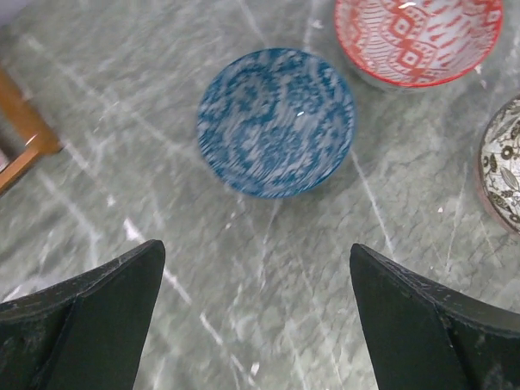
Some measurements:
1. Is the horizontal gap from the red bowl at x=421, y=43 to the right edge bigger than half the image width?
no
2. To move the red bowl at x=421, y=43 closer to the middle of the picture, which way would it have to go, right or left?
left
